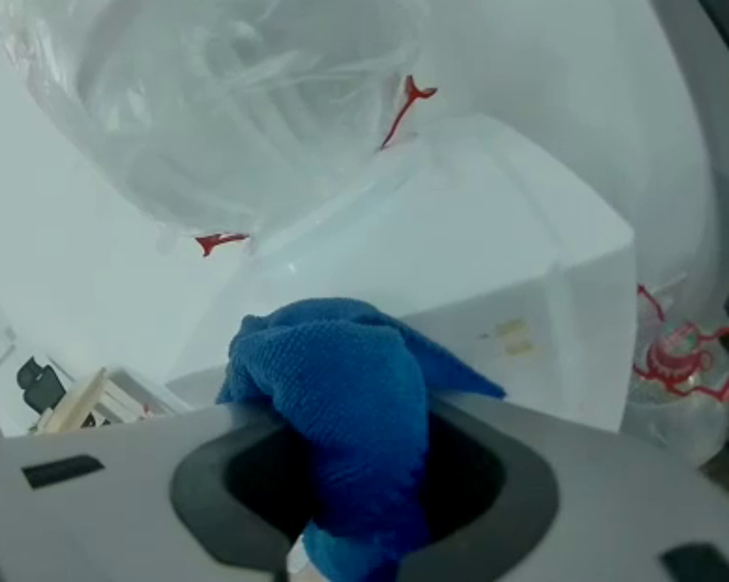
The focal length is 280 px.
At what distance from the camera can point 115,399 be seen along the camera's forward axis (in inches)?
40.89

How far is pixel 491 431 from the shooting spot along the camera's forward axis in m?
0.072

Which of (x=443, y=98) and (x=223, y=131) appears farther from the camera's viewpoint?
(x=443, y=98)

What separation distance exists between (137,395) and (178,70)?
5.124ft

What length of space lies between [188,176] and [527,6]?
1.184 feet

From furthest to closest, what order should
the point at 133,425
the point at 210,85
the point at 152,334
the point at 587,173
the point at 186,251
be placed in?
the point at 152,334
the point at 186,251
the point at 587,173
the point at 210,85
the point at 133,425

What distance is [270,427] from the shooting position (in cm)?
7.5

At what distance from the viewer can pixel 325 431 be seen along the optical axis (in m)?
0.077

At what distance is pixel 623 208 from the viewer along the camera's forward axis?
0.992 feet

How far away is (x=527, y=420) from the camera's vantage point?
0.075 metres

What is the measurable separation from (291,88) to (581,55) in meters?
0.336

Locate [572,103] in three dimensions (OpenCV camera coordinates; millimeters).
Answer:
(243, -206, 237)

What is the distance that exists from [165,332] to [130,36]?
2.697 feet

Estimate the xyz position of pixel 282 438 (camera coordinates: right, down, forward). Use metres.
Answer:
(-0.023, 0.042, 0.076)

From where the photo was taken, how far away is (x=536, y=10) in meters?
0.181

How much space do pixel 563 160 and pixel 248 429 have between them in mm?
397

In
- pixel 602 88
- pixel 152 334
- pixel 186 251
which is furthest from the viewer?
pixel 152 334

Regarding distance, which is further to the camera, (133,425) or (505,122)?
(505,122)

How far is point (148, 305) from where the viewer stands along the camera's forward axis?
64.7cm

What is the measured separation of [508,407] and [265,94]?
15.5cm

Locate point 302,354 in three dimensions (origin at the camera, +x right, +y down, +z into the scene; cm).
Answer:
(-1.8, 1.9, 8.2)

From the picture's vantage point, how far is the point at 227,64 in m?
0.089

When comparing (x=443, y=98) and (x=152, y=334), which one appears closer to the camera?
(x=443, y=98)
